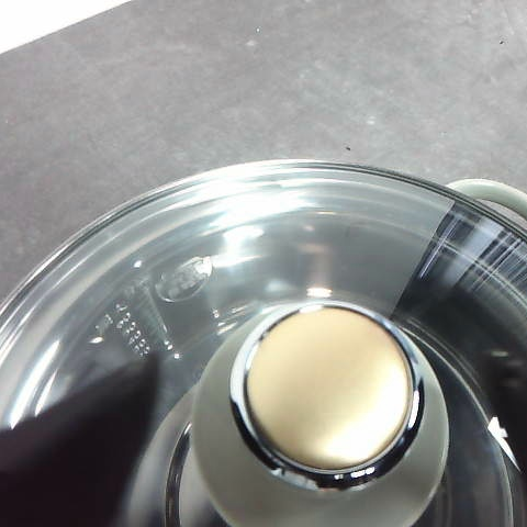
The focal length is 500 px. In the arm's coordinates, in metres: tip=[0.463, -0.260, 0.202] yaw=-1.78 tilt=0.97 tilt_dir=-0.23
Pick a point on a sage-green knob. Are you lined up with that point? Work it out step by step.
Sage-green knob: pixel (326, 401)
Where the gripper would land if lowered straight down: (322, 365)
Offset right in the picture ≈ 0.001 m
Offset up in the picture ≈ -0.013 m
Picture right, in the arm's axes = (cos(yaw), sin(yaw)) = (cos(-1.78), sin(-1.78)) = (-0.208, -0.978)
Picture up, in the arm's axes = (-sin(yaw), cos(yaw)) = (0.978, -0.208)
Move = offset right × picture right + offset up × picture up = 0.001 × (-0.208, -0.978) + (-0.013) × (0.978, -0.208) = (-0.013, 0.002) m
Goal = tip + move = (0.463, -0.260) + (-0.013, 0.002) = (0.450, -0.258) m
Length of the move = √((-0.013)² + 0.002²) = 0.013 m
Lined up (within 0.02 m)? 0.013 < 0.02, so yes
